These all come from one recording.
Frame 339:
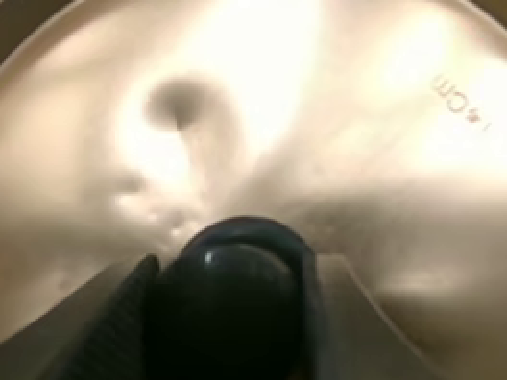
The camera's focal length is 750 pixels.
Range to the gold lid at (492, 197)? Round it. 14 cm or so.
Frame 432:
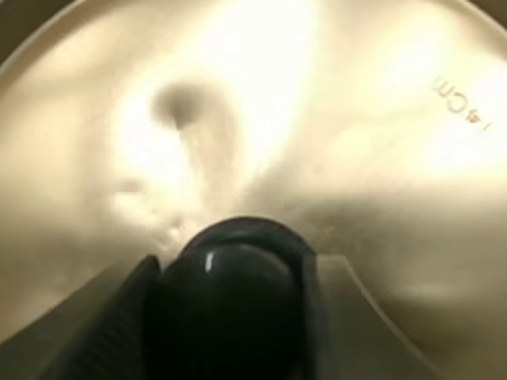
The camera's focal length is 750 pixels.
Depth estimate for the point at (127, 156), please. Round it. Close to 15 cm.
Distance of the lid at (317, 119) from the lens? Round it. About 14 cm from the camera.
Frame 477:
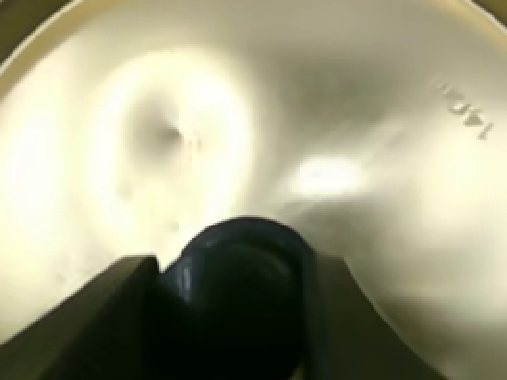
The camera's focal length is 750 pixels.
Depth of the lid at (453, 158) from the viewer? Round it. Around 14 cm.
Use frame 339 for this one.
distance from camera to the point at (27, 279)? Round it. Its depth is about 15 cm.
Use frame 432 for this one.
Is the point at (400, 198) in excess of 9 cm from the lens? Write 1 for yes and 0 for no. 1
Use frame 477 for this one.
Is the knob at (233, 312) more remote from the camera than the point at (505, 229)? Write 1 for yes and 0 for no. 0
